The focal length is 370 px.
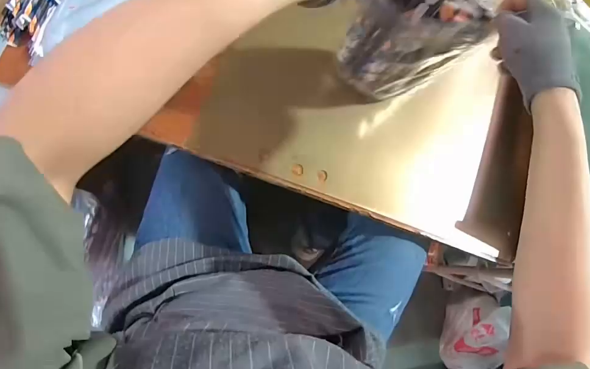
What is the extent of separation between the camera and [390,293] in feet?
1.701

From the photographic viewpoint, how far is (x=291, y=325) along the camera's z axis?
14.81 inches

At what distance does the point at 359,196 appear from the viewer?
25.42 inches

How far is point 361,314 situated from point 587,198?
351 millimetres

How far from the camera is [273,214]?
1.024m

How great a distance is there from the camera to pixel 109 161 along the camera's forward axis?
0.934 meters

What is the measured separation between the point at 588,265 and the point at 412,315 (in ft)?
3.256

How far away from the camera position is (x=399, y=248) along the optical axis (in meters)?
0.541

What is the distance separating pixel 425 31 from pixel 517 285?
9.48 inches

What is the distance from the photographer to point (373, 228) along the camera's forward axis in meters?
0.556

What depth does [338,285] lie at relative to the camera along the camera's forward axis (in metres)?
0.521

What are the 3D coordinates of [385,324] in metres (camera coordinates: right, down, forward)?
(0.129, 0.203, 0.504)

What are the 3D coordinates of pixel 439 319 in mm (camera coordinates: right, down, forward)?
(446, 420, 1046)

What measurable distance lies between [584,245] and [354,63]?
34.1cm

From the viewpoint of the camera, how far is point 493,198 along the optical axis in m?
0.517

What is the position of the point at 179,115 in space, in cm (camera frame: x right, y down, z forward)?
(-15.5, -9.3, 48.0)
